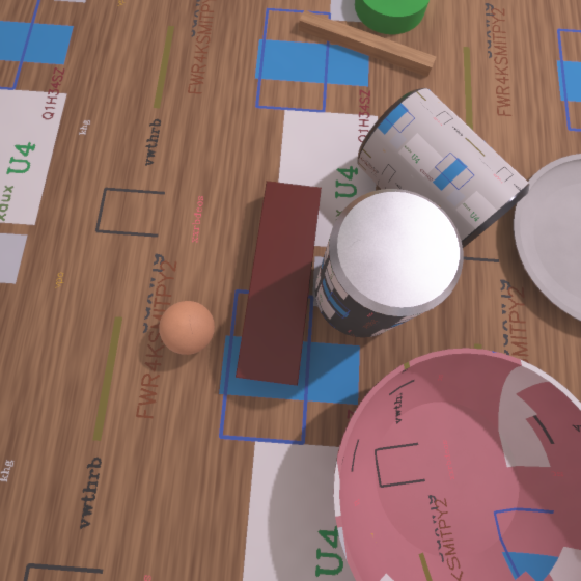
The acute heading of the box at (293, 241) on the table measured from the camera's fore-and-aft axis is 4°.
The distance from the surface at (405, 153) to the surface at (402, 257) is 10.6 cm.
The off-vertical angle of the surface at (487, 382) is 39°.
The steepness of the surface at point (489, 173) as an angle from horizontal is 2°.
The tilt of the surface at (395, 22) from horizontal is 89°.
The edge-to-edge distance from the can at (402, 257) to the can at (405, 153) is 2.5 cm.
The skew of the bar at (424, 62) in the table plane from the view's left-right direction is 23°.
